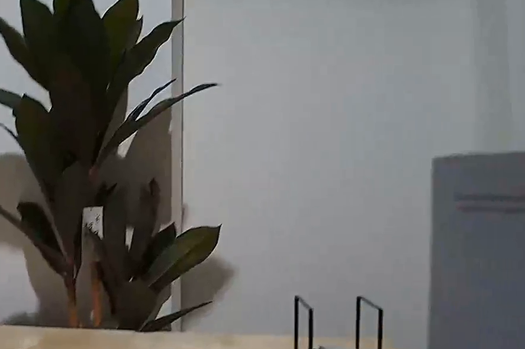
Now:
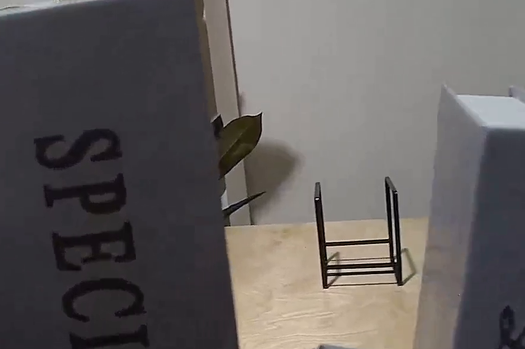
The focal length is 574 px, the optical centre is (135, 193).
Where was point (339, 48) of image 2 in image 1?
[281, 175]
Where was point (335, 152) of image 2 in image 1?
[265, 270]
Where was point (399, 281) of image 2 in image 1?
out of view
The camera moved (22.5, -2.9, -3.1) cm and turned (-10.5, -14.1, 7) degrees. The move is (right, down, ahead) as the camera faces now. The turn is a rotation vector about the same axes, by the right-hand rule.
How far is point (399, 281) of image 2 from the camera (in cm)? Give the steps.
Match in image 1: out of view, so can't triangulate
Estimated depth ≈ 81.8 cm
